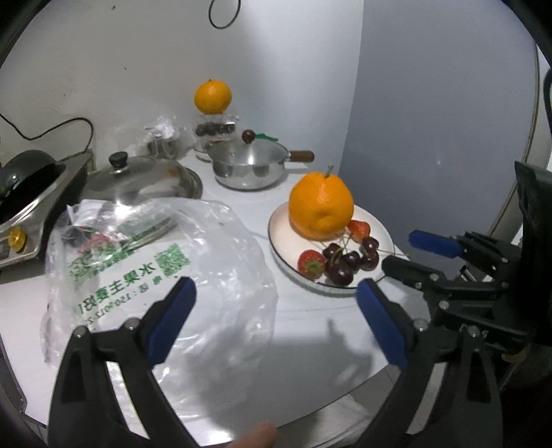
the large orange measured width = 0.092 meters
